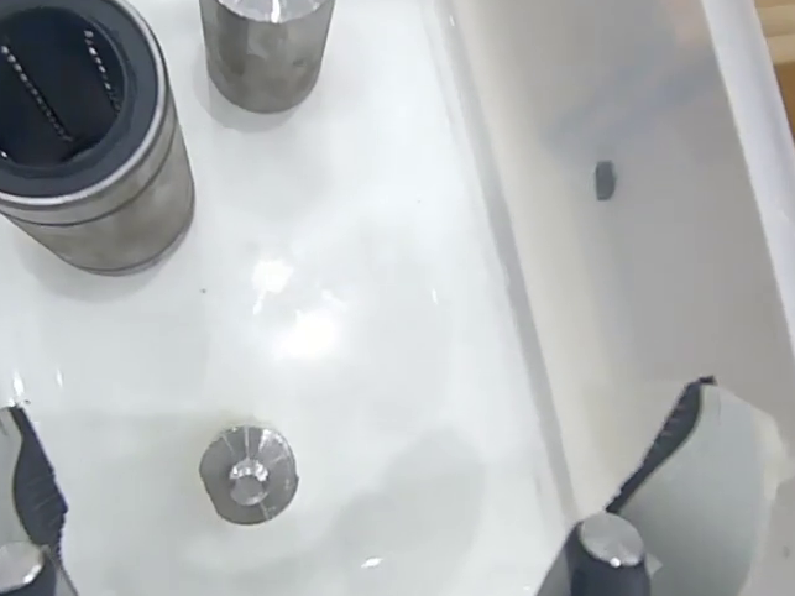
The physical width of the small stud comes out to 2.3 centimetres.
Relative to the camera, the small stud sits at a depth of 14.3 centimetres.
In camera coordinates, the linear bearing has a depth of 15.9 centimetres.
